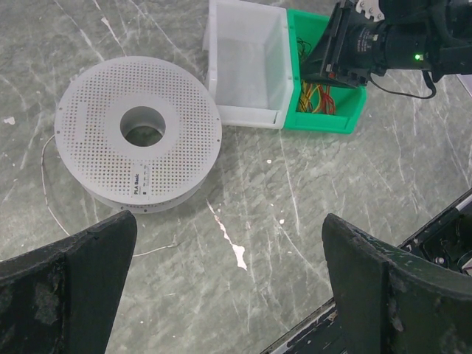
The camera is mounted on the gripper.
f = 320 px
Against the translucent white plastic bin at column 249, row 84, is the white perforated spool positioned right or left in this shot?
left
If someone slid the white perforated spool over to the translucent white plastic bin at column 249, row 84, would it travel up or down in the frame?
up
